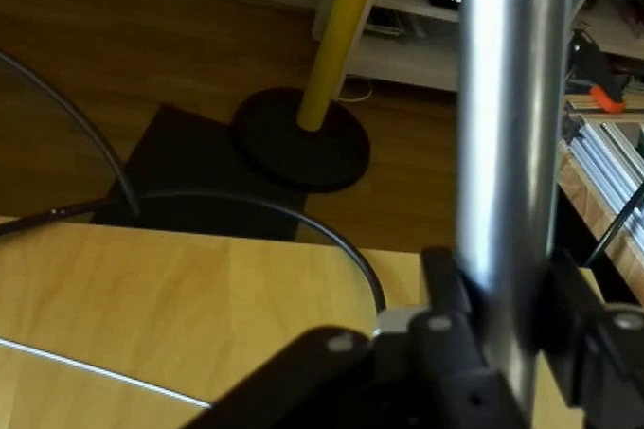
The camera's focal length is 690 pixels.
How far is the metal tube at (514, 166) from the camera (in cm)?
14.1
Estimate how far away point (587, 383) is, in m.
0.132
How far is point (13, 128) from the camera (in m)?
1.446
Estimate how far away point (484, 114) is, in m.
0.137
